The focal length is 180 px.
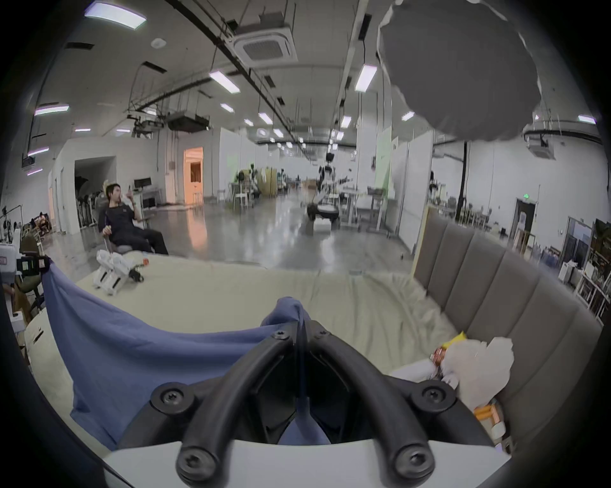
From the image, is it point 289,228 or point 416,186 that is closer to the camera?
point 416,186

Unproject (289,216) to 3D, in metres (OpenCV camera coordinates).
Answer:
(-0.403, -0.676, 4.302)

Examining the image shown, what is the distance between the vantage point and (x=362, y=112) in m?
4.50

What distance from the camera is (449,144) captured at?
5391mm

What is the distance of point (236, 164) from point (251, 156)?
701 mm

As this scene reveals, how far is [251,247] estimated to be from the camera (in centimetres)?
254.2

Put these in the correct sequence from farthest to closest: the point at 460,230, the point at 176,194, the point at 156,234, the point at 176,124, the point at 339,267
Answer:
the point at 176,194, the point at 176,124, the point at 339,267, the point at 156,234, the point at 460,230

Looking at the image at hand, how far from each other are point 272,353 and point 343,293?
711 millimetres

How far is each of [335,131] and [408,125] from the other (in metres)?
2.82

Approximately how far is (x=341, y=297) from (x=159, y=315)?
0.73 metres

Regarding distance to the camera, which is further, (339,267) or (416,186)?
(416,186)

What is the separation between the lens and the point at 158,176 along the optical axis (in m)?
5.14

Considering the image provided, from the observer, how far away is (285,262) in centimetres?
212.0

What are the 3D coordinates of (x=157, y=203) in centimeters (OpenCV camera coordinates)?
(-571.2, -159.9, 533.4)

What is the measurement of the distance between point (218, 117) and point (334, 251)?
23.127ft

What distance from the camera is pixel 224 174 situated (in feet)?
19.56

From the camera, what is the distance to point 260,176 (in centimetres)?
651.6

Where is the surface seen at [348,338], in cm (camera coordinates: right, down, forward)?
(13.3, 29.5, 50.9)

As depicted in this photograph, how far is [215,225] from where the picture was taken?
140.39 inches

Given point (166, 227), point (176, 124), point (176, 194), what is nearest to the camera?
point (166, 227)

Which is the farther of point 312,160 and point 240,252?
point 312,160

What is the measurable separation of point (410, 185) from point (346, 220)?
1.73 meters

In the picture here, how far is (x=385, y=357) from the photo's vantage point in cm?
42.9
